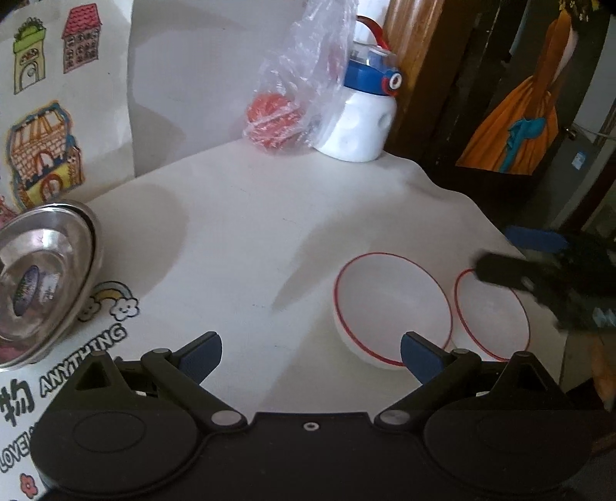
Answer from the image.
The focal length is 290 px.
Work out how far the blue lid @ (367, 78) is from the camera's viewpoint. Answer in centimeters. ~27.6 centimeters
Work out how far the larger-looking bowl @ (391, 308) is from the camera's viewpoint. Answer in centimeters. ~22.2 centimeters
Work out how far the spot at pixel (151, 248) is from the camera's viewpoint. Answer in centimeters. ~21.6 centimeters
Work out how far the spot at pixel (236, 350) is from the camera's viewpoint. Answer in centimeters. ~17.9 centimeters
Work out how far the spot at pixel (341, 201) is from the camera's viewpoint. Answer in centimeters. ~30.2 centimeters
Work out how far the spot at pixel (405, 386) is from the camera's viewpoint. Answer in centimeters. ~18.2 centimeters
